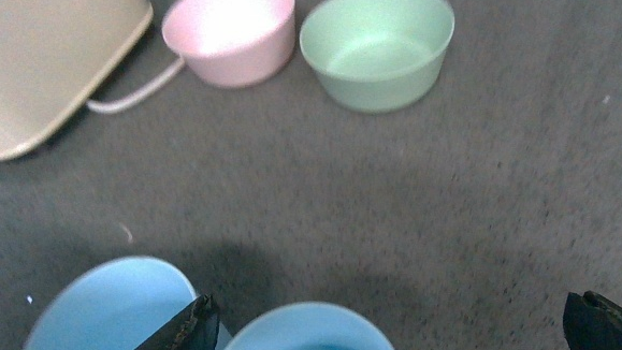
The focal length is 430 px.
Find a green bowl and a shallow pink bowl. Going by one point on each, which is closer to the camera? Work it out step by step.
Green bowl: pixel (376, 41), depth ≈ 38.5 cm
Shallow pink bowl: pixel (232, 28), depth ≈ 42.5 cm
Comparison: 38.5 < 42.5
Closer: green bowl
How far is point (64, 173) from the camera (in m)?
0.357
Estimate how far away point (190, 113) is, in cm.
37.5
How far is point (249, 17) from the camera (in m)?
0.422
